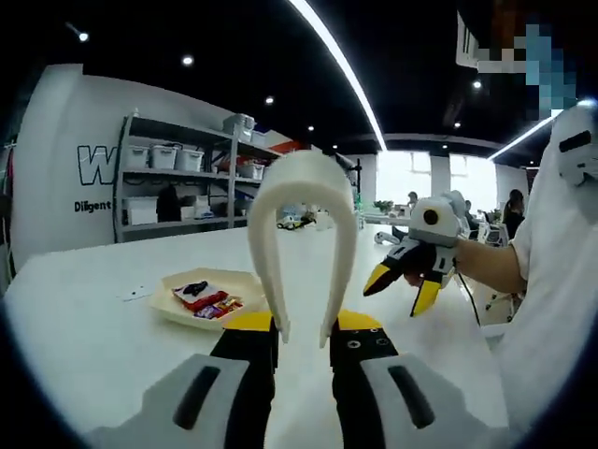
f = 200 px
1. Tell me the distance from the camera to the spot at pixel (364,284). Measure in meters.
0.423
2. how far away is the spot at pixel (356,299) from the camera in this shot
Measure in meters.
0.352
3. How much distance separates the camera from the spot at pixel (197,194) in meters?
2.541
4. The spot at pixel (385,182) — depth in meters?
5.327
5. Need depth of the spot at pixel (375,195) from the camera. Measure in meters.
5.410
